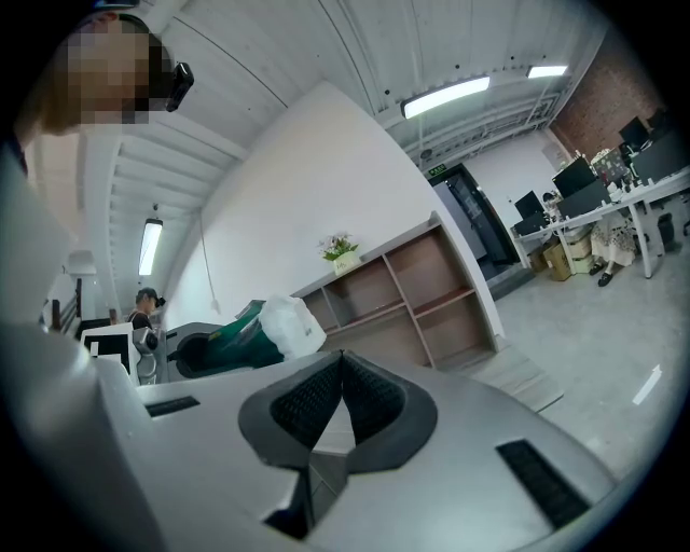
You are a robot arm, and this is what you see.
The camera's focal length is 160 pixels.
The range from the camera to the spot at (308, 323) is 0.20 m.
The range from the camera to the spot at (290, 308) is 0.18 m.
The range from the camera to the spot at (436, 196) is 0.66 m.
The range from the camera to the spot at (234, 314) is 1.22 m.
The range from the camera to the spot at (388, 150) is 0.73 m.
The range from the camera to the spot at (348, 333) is 0.81 m.
